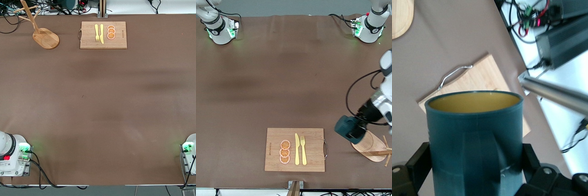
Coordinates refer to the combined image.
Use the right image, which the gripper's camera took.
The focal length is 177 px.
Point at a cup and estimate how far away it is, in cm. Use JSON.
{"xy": [473, 132], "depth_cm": 10.3}
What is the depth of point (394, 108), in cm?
44.0
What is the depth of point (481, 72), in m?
0.499
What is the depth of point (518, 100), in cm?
14.5
